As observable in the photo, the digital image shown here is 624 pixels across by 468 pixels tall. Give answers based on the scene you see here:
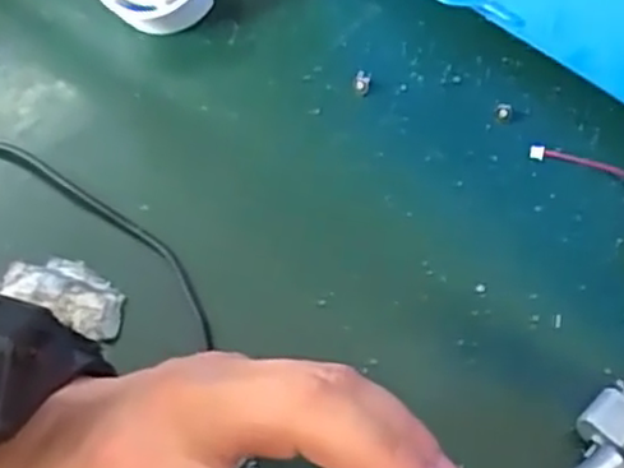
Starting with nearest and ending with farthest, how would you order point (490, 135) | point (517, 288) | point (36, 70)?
1. point (517, 288)
2. point (490, 135)
3. point (36, 70)

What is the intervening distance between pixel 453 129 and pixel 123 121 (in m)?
0.14

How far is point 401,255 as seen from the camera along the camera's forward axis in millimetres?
329

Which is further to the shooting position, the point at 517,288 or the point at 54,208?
the point at 54,208

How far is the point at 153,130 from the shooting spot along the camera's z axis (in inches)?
14.84

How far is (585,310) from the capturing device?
312 mm

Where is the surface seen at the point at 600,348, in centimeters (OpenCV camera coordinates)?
(10.4, 4.1, 30.2)

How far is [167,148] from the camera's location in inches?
14.60

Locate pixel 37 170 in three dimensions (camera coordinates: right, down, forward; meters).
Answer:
(-0.114, -0.027, 0.371)

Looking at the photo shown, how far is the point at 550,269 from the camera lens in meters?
0.32

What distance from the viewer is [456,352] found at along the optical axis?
0.31 meters

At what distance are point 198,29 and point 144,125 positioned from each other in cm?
5.8

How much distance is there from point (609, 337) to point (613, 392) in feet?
0.10

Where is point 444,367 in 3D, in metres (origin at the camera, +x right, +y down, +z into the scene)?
(0.048, 0.048, 0.305)

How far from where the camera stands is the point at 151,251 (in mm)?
346

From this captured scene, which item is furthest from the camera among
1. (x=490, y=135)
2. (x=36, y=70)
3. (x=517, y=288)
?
(x=36, y=70)

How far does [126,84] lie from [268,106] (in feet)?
0.22

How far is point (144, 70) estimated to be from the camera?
15.66 inches

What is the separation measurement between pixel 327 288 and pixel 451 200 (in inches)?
2.46

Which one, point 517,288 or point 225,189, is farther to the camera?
point 225,189

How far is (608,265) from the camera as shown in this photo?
320 mm

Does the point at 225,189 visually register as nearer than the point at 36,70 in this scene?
Yes

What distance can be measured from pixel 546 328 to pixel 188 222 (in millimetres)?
147
